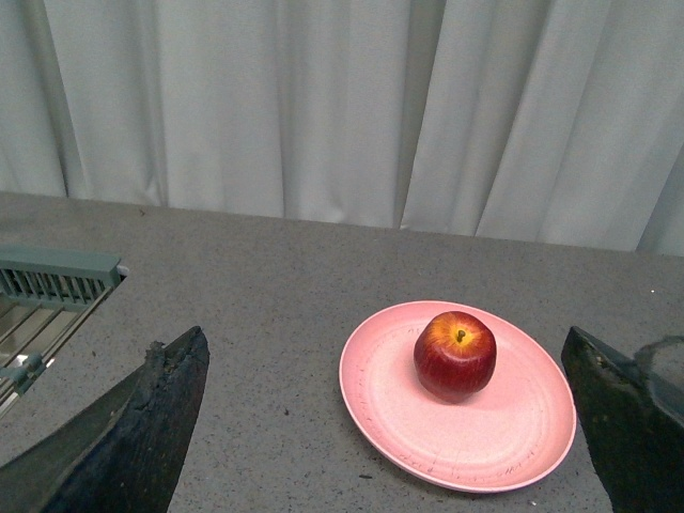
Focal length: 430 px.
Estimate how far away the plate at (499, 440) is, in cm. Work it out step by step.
True size ≈ 22.3 cm
Opposite edges: (348, 342), (567, 451)
Size in the image = √((567 - 348)² + (451 - 342)²) = 245 px
Depth = focal length · true size / size in the image = 430 · 22.3 / 245 = 39.1 cm
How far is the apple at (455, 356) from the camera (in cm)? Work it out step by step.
True size ≈ 8.4 cm
Opposite edges: (429, 391), (482, 322)
Size in the image = √((482 - 429)² + (391 - 322)²) = 87 px
Depth = focal length · true size / size in the image = 430 · 8.4 / 87 = 41.5 cm
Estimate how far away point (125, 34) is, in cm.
62.3
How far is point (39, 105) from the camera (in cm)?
70.2
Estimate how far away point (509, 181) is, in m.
0.65
